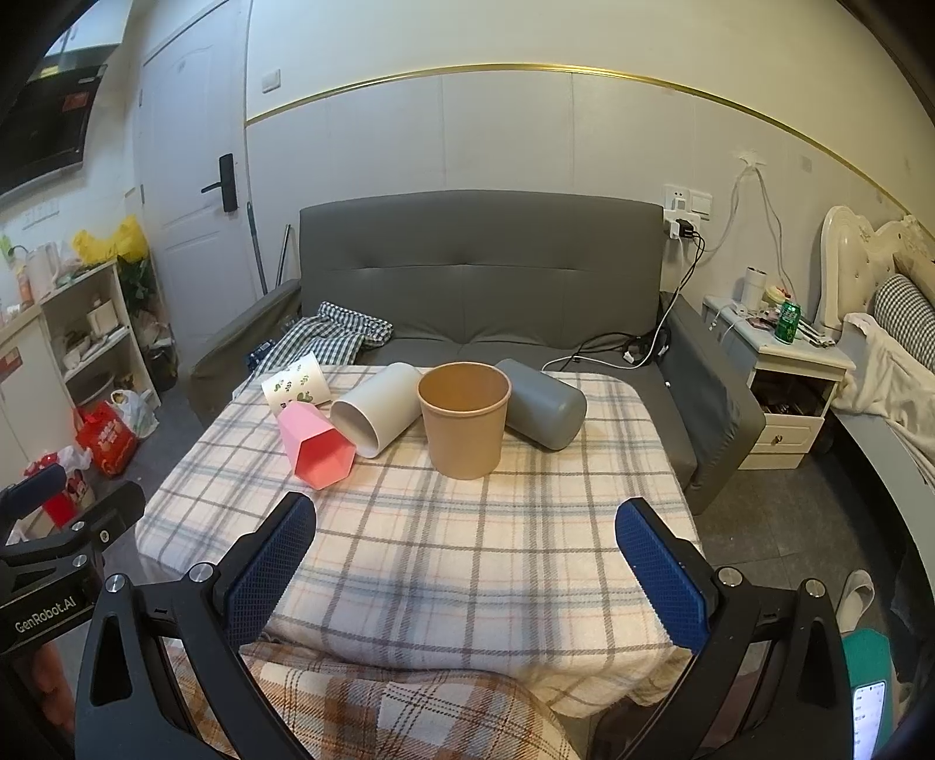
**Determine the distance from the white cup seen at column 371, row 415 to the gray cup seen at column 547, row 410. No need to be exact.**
17 cm.

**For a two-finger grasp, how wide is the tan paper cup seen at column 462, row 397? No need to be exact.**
7 cm.

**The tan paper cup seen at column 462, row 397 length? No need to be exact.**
11 cm.

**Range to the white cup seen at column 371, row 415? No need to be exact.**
34 cm.

